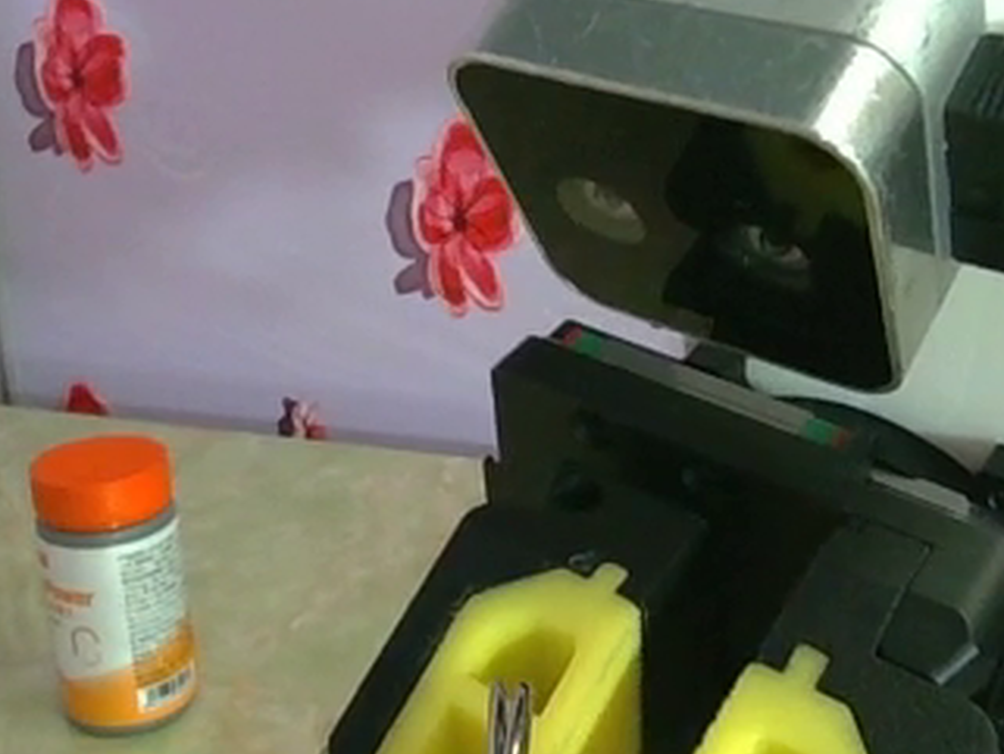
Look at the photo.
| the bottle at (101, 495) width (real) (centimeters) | 5.2 |
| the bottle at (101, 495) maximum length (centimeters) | 11.5 |
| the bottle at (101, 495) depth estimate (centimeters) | 44.9 |
